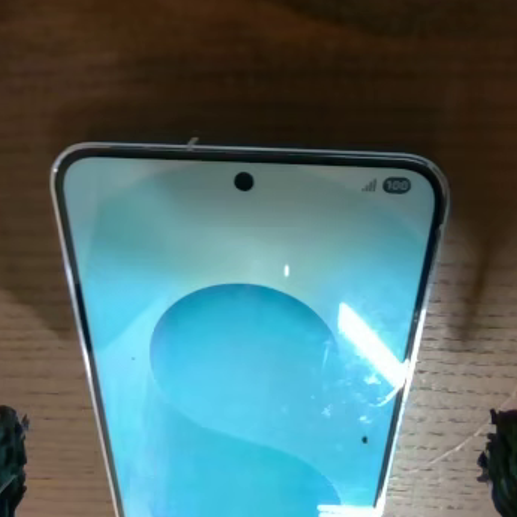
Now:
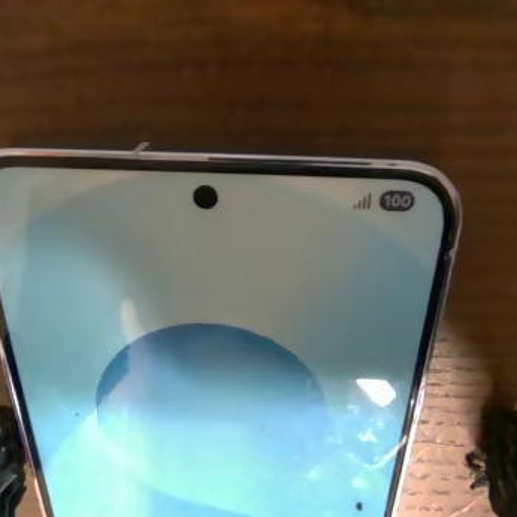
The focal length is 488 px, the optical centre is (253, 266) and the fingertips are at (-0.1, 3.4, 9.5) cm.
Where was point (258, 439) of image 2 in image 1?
[278, 380]
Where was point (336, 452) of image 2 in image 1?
[346, 392]
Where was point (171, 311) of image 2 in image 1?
[213, 273]
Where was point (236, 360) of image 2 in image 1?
[264, 315]
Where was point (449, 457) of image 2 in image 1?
[442, 403]
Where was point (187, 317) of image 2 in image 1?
[226, 278]
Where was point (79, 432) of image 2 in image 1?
[134, 372]
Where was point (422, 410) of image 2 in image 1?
[418, 361]
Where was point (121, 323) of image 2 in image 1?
[172, 283]
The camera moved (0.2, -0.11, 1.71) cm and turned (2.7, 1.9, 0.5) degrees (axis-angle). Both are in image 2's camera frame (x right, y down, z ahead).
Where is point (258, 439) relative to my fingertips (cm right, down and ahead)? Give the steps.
Same point in image 1: (278, 380)
Lens distortion: small
Without the rotation = (278, 380) rotated by (-2.7, -1.9, -0.5) degrees = (263, 404)
Parallax in y = 404 - 439 = -35 px
Pixels from centre = 404 - 266 = 138 px
Depth = (focal length * move down - pixels from centre * move ahead) / parallax = (488 * (-0.11) - 138 * 1.71) / (-35) = (-53.68 - 235.98) / (-35) = -289.66 / (-35) = 8.3 cm
Right of the camera = (x - centre x) * depth / focal length = (258 - 253) * 8.3 / 488 = 0.1 cm
Down from the camera = (y - centre y) * depth / focal length = (439 - 266) * 8.3 / 488 = 2.9 cm
Offset = (right, down, depth) - fingertips = (0.1, 2.9, 8.3) - (-0.1, 3.4, 9.5) = (0.2, -0.5, -1.2) cm
If I closed now, would that point be between the fingertips? yes
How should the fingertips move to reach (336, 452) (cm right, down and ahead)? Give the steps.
Same point in image 1: (346, 392)
Lens distortion: small
Without the rotation = (346, 392) rotated by (-2.7, -1.9, -0.5) degrees = (332, 415)
Parallax in y = 415 - 452 = -37 px
Pixels from centre = 415 - 266 = 149 px
Depth = (focal length * move down - pixels from centre * move ahead) / parallax = (488 * (-0.11) - 149 * 1.71) / (-37) = (-53.68 - 254.79) / (-37) = -308.47 / (-37) = 8.3 cm
Right of the camera = (x - centre x) * depth / focal length = (336 - 253) * 8.3 / 488 = 1.4 cm
Down from the camera = (y - centre y) * depth / focal length = (452 - 266) * 8.3 / 488 = 3.2 cm
Offset = (right, down, depth) - fingertips = (1.4, 3.2, 8.3) - (-0.1, 3.4, 9.5) = (1.5, -0.2, -1.2) cm
If I closed now, would that point be between the fingertips? yes
